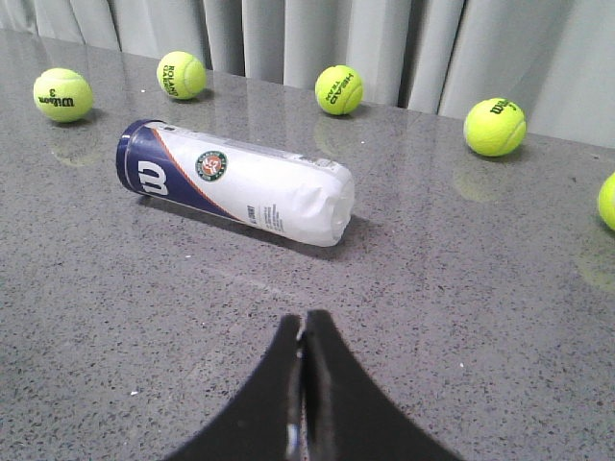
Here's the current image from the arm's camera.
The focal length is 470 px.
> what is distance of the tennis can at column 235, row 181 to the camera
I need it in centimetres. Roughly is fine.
I'd say 40cm.
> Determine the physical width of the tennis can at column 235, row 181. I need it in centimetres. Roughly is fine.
I'd put it at 7cm.
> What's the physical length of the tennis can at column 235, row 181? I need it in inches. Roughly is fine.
I'd say 9in.
